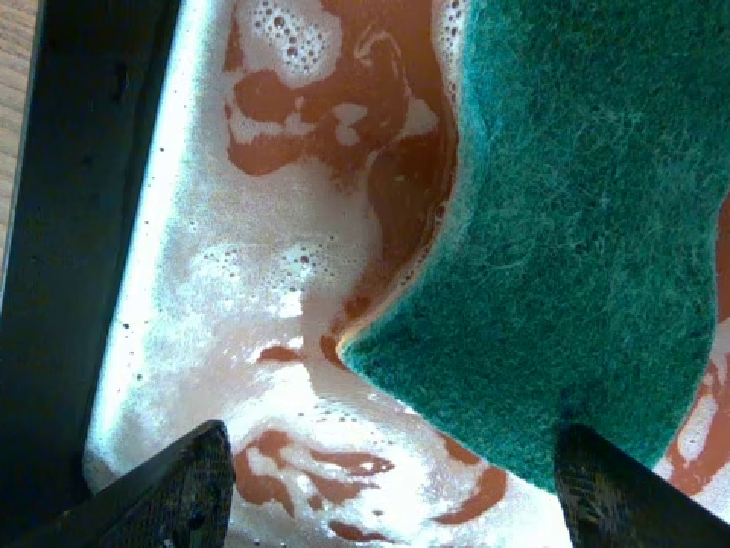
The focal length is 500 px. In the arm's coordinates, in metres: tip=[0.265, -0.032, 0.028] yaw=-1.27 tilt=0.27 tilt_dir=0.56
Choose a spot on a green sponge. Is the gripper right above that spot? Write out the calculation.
Green sponge: pixel (604, 229)
Spot straight below the gripper: (399, 390)
Error right in the image ≈ 0.040 m
Error up in the image ≈ 0.043 m
Image right, in the arm's axes = (cos(yaw), sin(yaw)) = (cos(-1.27), sin(-1.27)) = (0.296, -0.955)
Image up, in the arm's axes = (-sin(yaw), cos(yaw)) = (0.955, 0.296)
Move = error right * image right + error up * image up = 0.040 * (0.296, -0.955) + 0.043 * (0.955, 0.296) = (0.053, -0.025) m
Goal = tip + move = (0.265, -0.032) + (0.053, -0.025) = (0.318, -0.057) m
Length of the move = sqrt(0.053^2 + (-0.025)^2) = 0.059 m
Lined up (within 0.02 m)? 0.059 >= 0.02, so no
